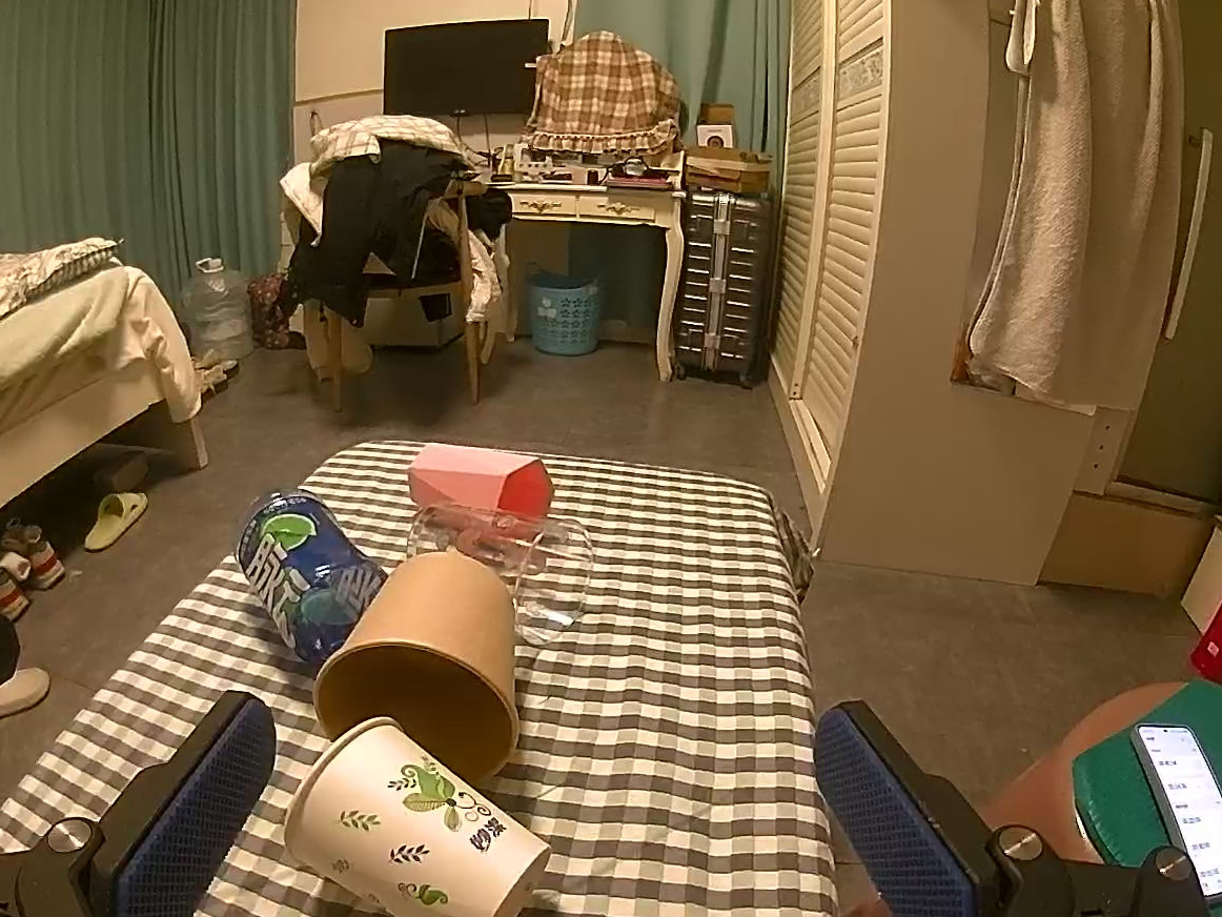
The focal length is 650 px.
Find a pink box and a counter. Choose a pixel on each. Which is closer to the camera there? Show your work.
Pink box: at (481, 481), depth ~ 42.8 cm
Counter: at (654, 859), depth ~ 23.7 cm
Compare the depths: 23.7 < 42.8
Closer to the camera: counter
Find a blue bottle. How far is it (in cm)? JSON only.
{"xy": [307, 575], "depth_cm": 31.0}
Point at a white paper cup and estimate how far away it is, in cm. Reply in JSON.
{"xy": [418, 833], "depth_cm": 19.4}
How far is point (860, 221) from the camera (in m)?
1.262
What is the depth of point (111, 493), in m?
1.439
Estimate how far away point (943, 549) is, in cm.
123.6
